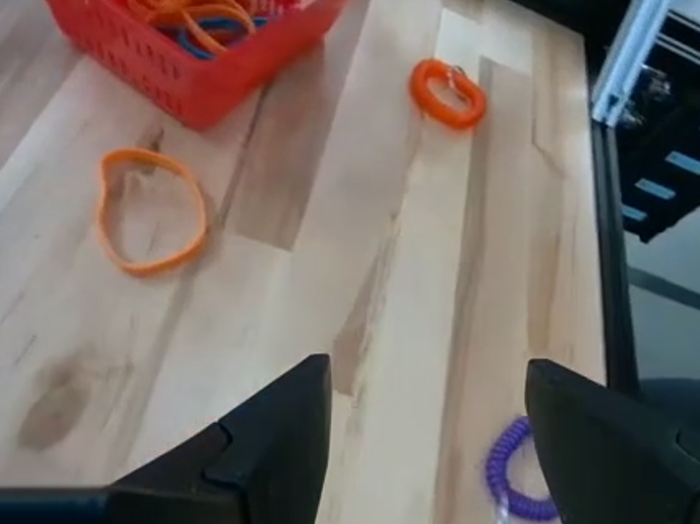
Question: Should the camera swing right or left to carry the red basket located at (x=197, y=87) away from the centre of the view?
Answer: Right.

Question: If you had to point to where the purple coil located at (x=531, y=510) is, would you point left or right of centre?
Answer: Right.

